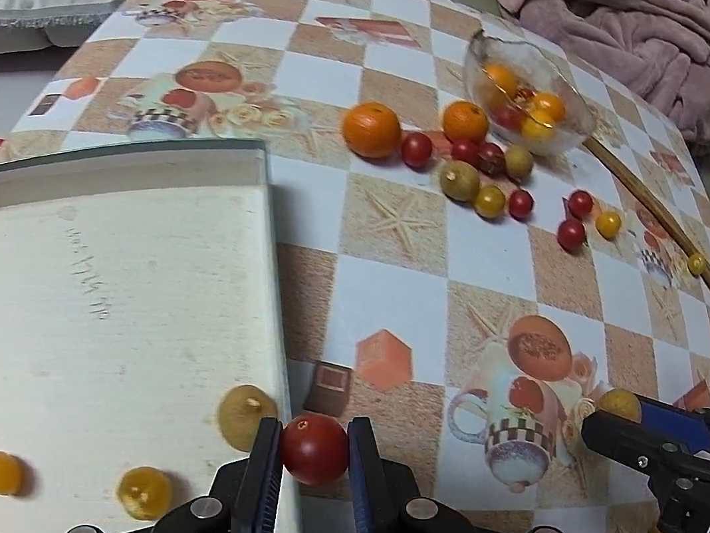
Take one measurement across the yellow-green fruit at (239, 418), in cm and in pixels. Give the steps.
Real span ≈ 2.6 cm
Opposite edges: (223, 438), (263, 391)
Span in the image = √((263 - 223)² + (438 - 391)²) = 62 px
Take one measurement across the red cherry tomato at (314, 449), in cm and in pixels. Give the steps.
Real span ≈ 2.2 cm
Opposite edges: (314, 412), (314, 487)
Span in the image = 487 - 412 = 75 px
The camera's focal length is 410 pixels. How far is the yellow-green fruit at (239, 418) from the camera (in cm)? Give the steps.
Depth = focal length × real span / span in the image = 410 × 2.6 / 62 = 17.2 cm
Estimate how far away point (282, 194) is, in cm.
23.3
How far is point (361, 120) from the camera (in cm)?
22.9
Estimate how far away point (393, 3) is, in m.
0.347
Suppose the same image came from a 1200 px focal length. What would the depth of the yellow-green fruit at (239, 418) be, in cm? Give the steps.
Depth = focal length × real span / span in the image = 1200 × 2.6 / 62 = 50.3 cm
